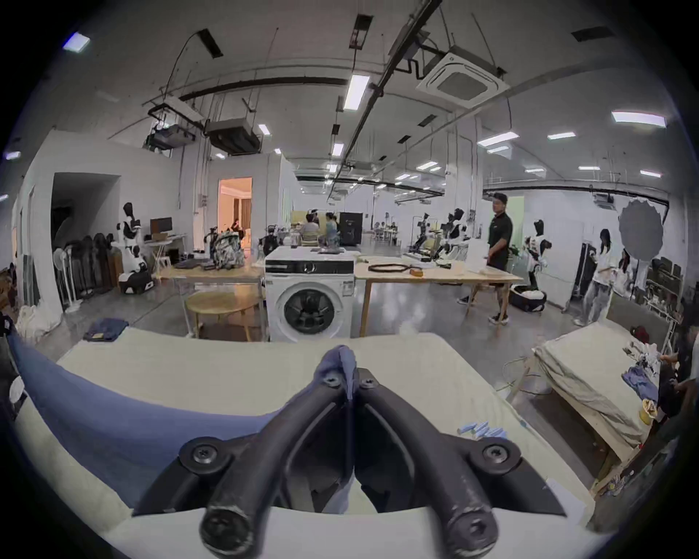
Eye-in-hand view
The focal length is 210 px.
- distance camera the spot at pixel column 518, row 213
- 11.1 ft.
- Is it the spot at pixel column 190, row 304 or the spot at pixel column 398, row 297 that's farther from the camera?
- The spot at pixel column 398, row 297.
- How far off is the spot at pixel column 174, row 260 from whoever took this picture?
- 12.8 ft.
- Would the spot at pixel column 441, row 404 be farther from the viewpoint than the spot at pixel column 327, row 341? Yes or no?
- No.
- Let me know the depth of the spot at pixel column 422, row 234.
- 20.3 ft.
